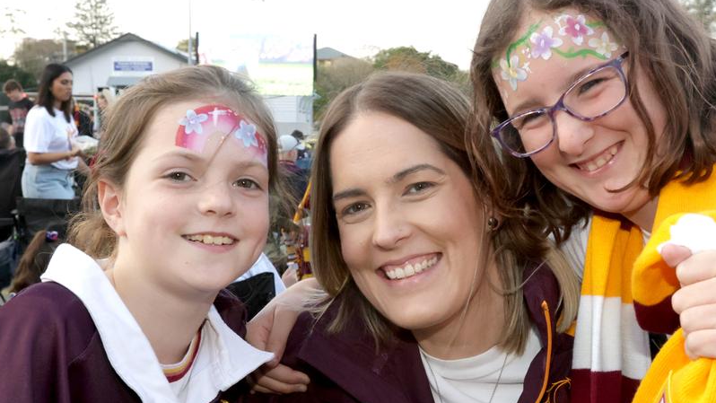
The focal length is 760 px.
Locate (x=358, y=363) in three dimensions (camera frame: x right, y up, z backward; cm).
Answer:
(0, -47, -221)

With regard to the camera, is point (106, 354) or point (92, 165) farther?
point (92, 165)

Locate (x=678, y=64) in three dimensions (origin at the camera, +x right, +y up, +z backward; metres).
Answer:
(0.76, 0.32, -1.76)

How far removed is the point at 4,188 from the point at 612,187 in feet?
23.5

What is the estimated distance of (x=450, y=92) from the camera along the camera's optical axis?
235 cm

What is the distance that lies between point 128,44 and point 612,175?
174 feet

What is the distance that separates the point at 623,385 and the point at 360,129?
40.4 inches

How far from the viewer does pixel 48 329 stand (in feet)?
5.59

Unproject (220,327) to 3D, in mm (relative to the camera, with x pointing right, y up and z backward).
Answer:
(-401, -367, -2229)

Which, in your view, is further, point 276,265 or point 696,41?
point 276,265

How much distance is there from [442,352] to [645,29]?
3.65 ft

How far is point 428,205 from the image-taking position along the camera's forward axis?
215 centimetres

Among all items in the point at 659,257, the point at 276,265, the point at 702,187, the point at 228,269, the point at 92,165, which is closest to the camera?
the point at 659,257

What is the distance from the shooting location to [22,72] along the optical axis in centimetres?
4909

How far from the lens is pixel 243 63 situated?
50.8 feet

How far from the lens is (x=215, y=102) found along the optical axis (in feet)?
7.22

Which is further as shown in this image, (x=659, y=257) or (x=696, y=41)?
(x=696, y=41)

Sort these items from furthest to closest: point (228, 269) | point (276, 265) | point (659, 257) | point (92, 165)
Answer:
1. point (276, 265)
2. point (92, 165)
3. point (228, 269)
4. point (659, 257)

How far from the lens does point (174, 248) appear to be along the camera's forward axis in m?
1.98

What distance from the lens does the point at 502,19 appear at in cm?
191

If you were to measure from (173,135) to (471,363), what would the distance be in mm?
1077

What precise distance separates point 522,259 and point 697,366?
101 centimetres

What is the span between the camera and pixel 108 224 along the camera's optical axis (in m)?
2.32
